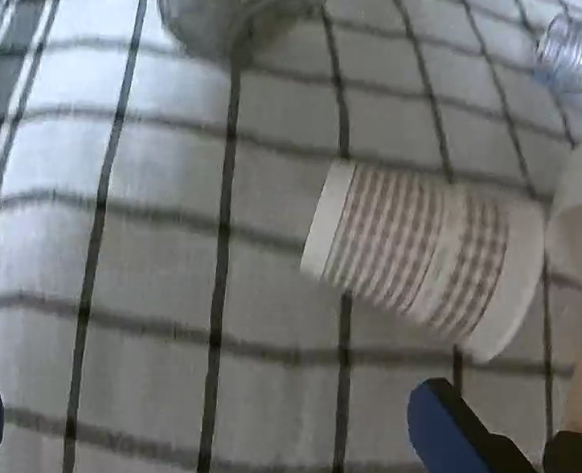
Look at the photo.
Operator: Estimate the real-world distance between the houndstooth paper cup seen at (x=420, y=250) and the surface at (x=417, y=164). In millimetres, please. Number only.
Robot: 96
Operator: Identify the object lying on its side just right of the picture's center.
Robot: It is a white paper cup with a dark woven-looking pattern.
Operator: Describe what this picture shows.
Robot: A patterned paper cup lies on its side on a white cloth with a dark grid pattern, with parts of other items, some of them clear, visible around the edges.
Operator: Give me the depth of the surface at (x=222, y=380). In millimetres, please. Number only.
Robot: 207
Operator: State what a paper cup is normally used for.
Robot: Holding drinks.
Operator: Out of the houndstooth paper cup seen at (x=420, y=250) and the checked cloth seen at (x=178, y=258), which is closer in?
Robot: houndstooth paper cup
Operator: Where along the depth axis is the surface at (x=417, y=164), counting from the camera? In millimetres, please. Number only.
Robot: 268
